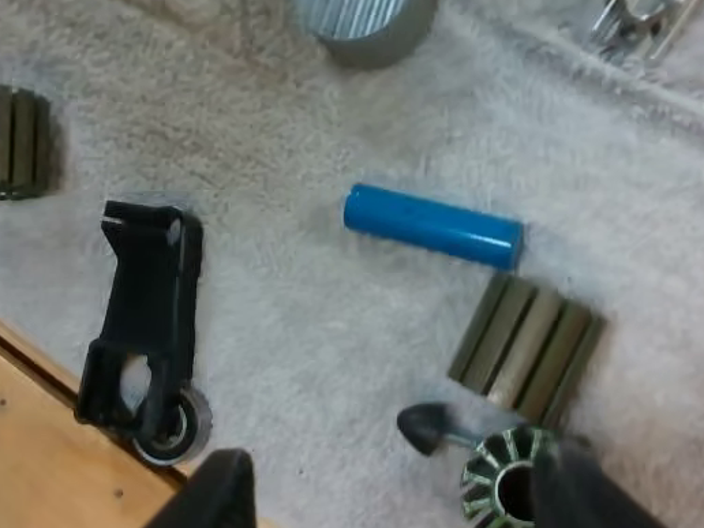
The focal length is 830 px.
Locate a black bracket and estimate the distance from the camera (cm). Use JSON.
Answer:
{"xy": [142, 330], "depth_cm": 32.9}

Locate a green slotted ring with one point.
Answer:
[510,487]

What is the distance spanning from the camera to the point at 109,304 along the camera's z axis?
335 mm

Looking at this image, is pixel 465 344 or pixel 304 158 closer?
pixel 465 344

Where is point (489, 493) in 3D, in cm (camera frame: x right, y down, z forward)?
(4.2, 7.0, 25.6)

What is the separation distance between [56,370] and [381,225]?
15.8 cm

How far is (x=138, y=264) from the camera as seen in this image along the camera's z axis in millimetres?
335

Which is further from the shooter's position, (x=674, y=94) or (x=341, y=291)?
(x=341, y=291)

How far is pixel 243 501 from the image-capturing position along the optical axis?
0.325 ft

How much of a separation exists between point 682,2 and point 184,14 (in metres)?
0.201

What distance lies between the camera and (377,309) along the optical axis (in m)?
0.315

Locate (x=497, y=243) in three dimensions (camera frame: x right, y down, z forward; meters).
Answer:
(0.050, -0.007, 0.287)

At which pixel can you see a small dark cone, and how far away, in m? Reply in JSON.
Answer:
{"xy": [429, 426], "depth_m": 0.289}

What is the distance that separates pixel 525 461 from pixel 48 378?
0.211 m

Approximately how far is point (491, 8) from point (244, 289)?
0.475 feet

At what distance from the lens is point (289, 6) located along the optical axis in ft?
1.131

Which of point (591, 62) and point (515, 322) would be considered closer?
point (515, 322)

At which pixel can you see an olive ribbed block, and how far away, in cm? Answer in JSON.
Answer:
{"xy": [524, 347], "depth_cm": 27.2}

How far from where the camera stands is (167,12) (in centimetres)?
36.3

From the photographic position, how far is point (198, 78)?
35.4 cm

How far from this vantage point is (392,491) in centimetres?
30.3
